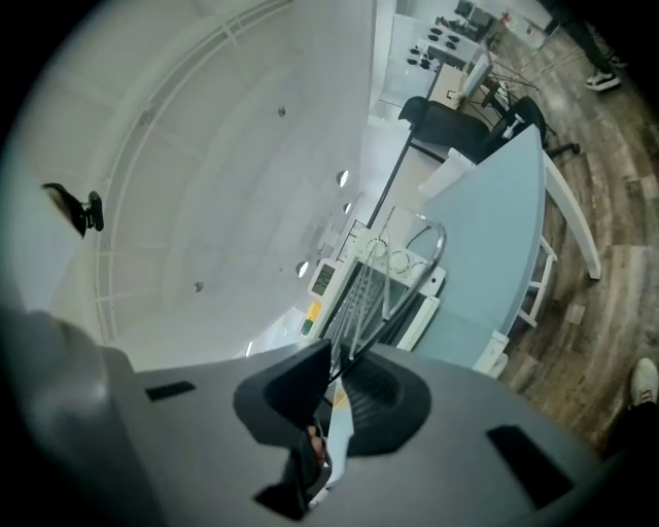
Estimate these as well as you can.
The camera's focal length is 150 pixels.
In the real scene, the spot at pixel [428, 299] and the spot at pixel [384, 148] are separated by 5.21 meters, point to point.
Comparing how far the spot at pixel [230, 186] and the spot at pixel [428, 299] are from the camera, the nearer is the spot at pixel [428, 299].
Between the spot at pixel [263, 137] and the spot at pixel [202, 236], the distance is 2.27 meters.
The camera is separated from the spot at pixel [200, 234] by 2.29 meters.
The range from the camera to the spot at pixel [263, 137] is 2.45 meters.
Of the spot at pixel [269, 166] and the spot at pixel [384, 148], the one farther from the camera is the spot at pixel [384, 148].
